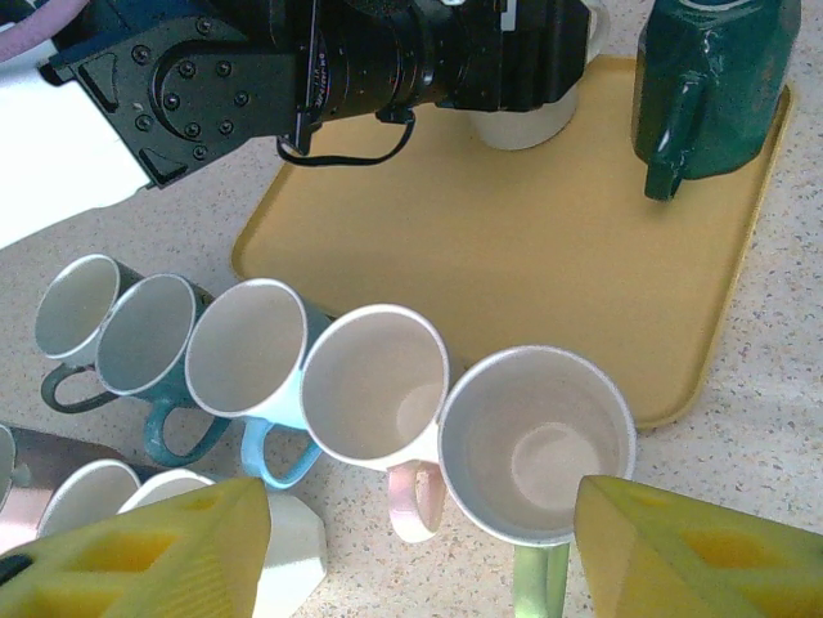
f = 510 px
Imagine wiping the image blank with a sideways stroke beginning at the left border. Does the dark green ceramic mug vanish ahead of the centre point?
no
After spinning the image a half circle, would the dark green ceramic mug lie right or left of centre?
left
